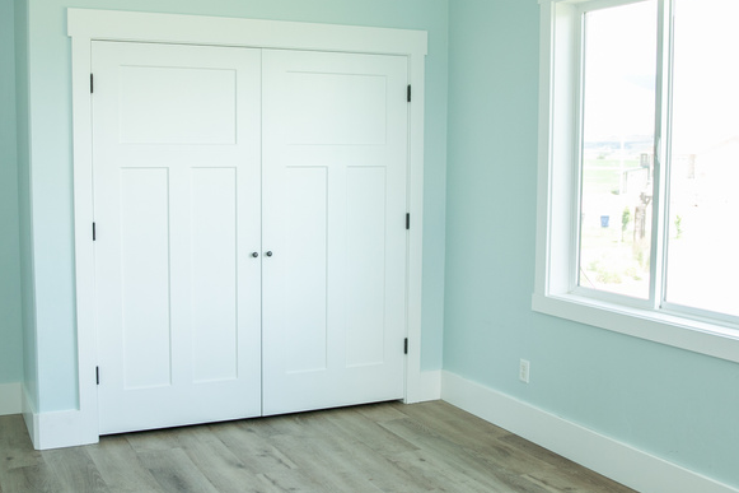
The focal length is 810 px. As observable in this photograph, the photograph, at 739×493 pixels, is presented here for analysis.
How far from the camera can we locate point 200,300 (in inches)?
159

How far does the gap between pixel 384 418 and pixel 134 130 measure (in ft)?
6.46

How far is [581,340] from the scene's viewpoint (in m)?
3.73

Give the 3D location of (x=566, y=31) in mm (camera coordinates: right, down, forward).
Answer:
(911, -1000, 3846)

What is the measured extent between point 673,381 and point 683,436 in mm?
209

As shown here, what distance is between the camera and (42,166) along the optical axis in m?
3.68

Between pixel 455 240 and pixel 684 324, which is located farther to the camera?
pixel 455 240

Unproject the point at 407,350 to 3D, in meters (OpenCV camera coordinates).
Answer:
(0.21, 0.59, 4.60)

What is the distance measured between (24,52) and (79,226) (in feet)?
2.82

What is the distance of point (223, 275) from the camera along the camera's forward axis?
4.08 m

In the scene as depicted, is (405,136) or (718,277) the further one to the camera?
(405,136)

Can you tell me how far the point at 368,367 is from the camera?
4506mm

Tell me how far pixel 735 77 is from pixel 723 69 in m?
0.07

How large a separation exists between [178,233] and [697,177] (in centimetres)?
234

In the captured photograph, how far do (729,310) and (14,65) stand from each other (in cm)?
361

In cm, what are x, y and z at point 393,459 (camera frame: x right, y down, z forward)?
(11, 97, 373)

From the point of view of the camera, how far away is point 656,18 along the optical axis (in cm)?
342

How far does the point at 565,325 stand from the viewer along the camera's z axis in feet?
12.6

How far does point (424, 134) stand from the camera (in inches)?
178

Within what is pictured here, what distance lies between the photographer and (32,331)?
12.8 feet

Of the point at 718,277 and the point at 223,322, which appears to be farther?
the point at 223,322
